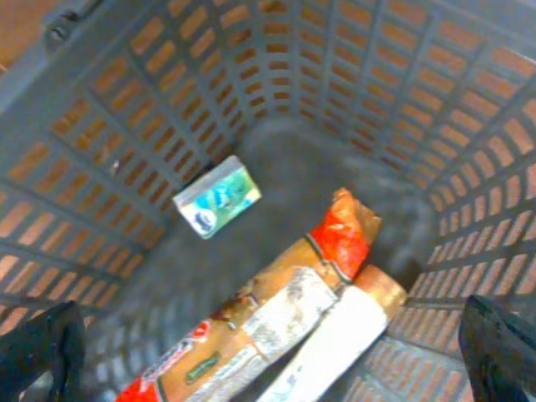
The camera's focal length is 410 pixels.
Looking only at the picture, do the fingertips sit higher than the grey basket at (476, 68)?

no

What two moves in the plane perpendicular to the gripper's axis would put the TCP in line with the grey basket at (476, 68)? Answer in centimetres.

right 12.3 centimetres / up 2.3 centimetres

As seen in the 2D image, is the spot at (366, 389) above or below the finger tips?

below

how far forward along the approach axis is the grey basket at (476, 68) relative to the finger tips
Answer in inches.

7.1 inches

